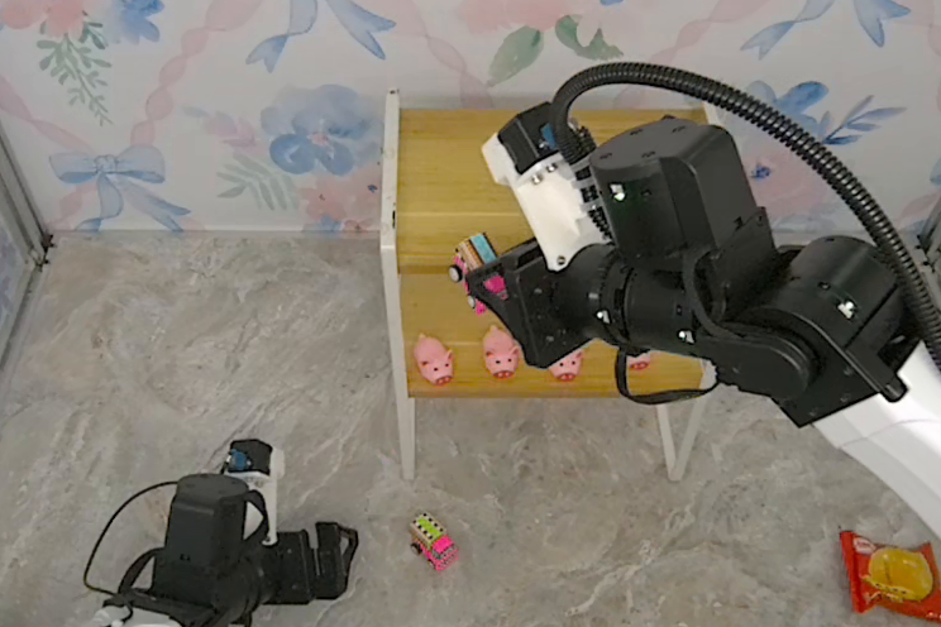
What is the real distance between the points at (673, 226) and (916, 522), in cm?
67.8
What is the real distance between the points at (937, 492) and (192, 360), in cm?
84.4
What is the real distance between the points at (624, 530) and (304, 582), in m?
0.34
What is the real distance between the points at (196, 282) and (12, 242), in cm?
25.9
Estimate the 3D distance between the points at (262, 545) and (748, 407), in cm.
57.1
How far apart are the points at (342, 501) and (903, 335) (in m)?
0.67
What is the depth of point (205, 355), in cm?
110.8
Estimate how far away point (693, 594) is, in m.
0.93
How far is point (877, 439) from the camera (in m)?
0.44
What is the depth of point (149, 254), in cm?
121.6
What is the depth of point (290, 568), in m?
0.83
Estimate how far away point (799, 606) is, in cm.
91.5
